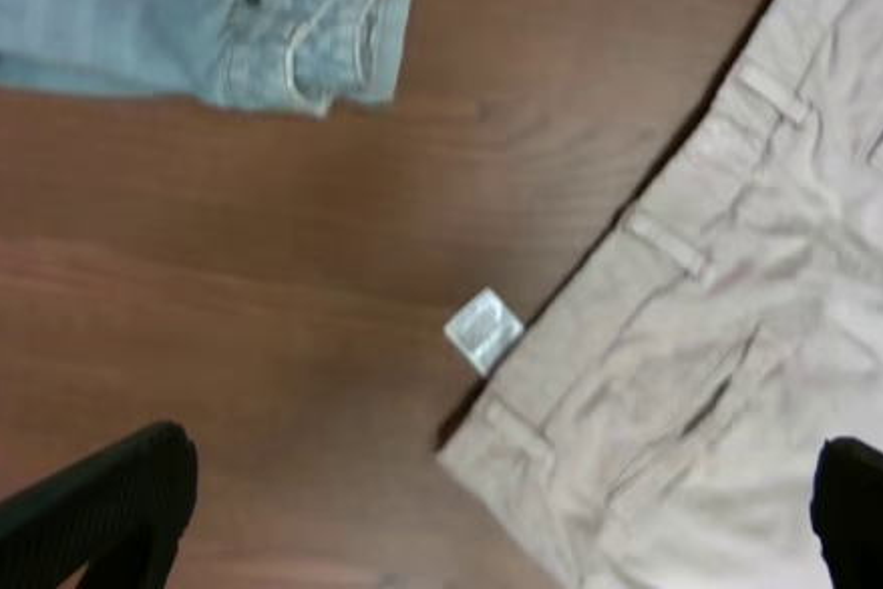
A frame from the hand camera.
Operator: Someone wants to drag the shorts at pixel <865, 276> to the white label at pixel <487, 328>. Do they drag it right or left in the picture?
Robot: left
Operator: Robot gripper fingers open to 3 in: is the white label at pixel <487, 328> narrow enough to fit between them? (Y/N)
Robot: Y
